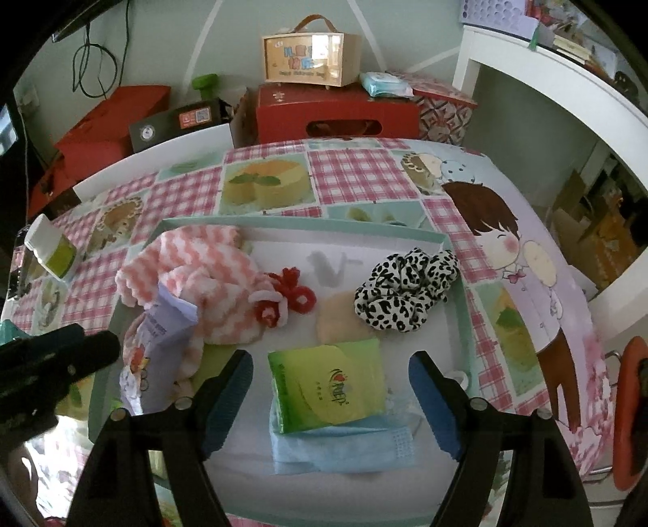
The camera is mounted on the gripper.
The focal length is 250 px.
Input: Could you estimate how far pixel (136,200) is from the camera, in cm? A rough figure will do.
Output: around 28 centimetres
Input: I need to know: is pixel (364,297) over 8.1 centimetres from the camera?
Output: yes
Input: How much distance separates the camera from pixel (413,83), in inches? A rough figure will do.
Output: around 17 inches
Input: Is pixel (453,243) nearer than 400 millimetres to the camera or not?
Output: yes
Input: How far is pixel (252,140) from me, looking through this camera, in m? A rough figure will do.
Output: around 0.44 metres
